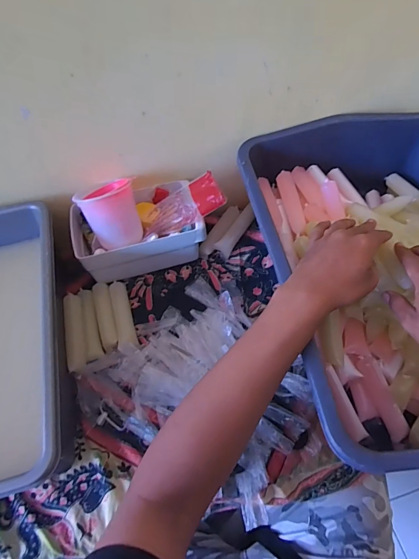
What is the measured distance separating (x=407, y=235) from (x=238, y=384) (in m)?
0.344

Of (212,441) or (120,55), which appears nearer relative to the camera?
(212,441)

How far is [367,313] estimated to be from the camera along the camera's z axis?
46.5cm

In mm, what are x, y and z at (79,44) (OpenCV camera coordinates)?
(-148, -268, 417)

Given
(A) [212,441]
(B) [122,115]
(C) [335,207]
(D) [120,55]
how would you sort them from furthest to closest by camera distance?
1. (C) [335,207]
2. (B) [122,115]
3. (D) [120,55]
4. (A) [212,441]

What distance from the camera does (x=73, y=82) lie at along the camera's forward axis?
44.3 cm

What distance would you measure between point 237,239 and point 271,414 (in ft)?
0.977

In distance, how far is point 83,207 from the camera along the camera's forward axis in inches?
20.14

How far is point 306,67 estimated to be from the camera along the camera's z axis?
48.7 centimetres

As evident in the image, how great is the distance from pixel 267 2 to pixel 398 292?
0.376 metres

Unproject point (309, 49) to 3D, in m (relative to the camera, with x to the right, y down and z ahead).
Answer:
(0.134, -0.304, 0.465)

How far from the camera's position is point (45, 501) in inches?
16.79

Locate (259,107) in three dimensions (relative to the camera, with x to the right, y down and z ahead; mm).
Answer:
(75, -253, 521)

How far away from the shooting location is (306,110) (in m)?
0.542

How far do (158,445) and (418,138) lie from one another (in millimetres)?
611

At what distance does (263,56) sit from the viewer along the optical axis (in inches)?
18.24

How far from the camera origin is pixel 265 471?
0.422 metres

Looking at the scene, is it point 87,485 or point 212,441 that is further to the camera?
point 87,485

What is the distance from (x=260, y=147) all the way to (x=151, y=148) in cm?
16.9

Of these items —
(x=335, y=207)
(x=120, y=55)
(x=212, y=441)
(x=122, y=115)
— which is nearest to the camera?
(x=212, y=441)

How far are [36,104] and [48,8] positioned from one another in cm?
10.7

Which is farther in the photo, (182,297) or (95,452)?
(182,297)

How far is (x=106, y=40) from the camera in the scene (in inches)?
16.51
